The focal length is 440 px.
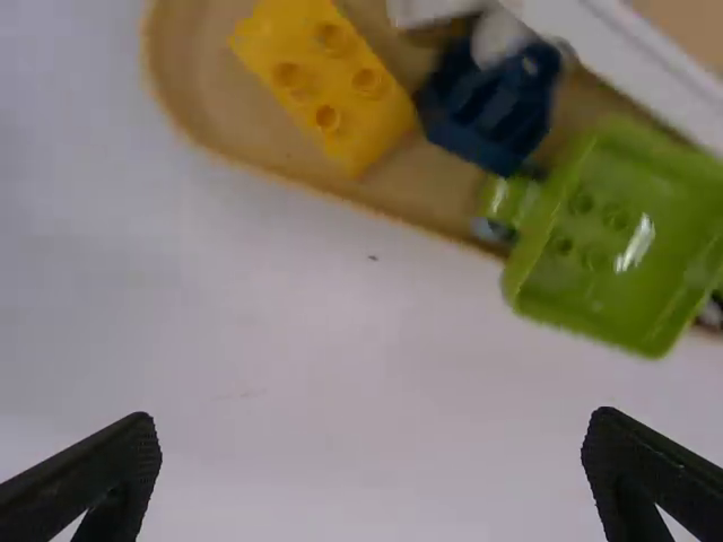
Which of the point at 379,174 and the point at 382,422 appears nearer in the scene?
the point at 379,174

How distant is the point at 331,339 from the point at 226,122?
96mm

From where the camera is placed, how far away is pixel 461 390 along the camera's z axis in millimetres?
209

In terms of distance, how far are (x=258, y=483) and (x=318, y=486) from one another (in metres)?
0.029

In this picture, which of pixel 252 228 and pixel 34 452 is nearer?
pixel 252 228

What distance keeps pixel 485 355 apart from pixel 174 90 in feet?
0.545

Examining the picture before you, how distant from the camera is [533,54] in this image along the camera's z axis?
0.128 m

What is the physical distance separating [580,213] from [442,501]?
0.552 feet

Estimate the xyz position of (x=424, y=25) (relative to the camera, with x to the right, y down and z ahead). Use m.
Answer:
(0.018, -0.086, 0.151)

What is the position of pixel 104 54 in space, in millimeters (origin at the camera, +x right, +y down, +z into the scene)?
(-90, -74, 147)

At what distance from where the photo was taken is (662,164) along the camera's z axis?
0.137 metres

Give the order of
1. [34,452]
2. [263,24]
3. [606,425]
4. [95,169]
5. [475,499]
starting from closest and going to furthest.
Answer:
1. [606,425]
2. [263,24]
3. [95,169]
4. [34,452]
5. [475,499]

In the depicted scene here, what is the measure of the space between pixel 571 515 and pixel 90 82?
307 millimetres

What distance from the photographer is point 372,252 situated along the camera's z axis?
181 millimetres

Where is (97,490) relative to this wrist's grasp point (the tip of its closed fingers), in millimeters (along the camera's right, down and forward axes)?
(-47, 2, -20)

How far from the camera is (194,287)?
17.8 centimetres

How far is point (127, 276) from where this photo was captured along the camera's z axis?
0.567ft

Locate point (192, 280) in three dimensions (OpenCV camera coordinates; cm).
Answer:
(-7.2, 0.2, 17.7)

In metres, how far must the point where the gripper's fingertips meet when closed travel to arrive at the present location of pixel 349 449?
0.130

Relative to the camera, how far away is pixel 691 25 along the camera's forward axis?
0.529 feet

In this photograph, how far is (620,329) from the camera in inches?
6.17

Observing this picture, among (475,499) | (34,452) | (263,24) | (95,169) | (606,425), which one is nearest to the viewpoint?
(606,425)

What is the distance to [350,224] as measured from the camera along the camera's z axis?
6.94 inches

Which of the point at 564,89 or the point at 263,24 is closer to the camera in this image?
the point at 263,24

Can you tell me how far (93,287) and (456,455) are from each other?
0.601ft

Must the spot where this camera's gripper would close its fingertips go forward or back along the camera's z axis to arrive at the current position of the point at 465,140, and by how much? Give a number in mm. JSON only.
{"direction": "forward", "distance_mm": 46}

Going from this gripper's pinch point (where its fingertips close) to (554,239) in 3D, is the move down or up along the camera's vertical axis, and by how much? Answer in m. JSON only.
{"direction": "up", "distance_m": 0.046}
